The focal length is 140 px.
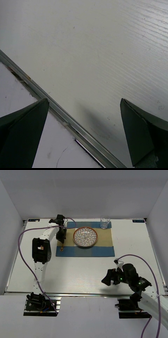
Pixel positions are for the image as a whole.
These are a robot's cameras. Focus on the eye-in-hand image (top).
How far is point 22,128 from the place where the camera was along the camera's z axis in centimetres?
9.2

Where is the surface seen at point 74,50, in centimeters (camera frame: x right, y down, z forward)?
(-1.5, -5.5, 22.9)

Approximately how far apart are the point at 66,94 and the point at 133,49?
13.4 centimetres

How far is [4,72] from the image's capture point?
351 millimetres

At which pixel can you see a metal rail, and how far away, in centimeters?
[65, 122], 25.1 centimeters

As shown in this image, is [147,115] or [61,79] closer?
[147,115]

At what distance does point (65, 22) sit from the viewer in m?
0.236

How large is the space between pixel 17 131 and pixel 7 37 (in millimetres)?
329

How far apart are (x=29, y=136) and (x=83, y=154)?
0.496 feet

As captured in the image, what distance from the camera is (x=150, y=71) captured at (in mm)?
164

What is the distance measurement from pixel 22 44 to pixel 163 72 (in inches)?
11.31

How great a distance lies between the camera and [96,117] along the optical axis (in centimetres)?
21.3

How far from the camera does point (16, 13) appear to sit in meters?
0.317

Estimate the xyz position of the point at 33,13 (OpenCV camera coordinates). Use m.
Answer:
(-0.102, -0.143, 0.283)

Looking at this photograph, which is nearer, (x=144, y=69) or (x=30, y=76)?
(x=144, y=69)

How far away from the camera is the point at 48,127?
0.891ft

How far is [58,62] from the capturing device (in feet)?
0.825

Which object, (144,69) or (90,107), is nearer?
(144,69)
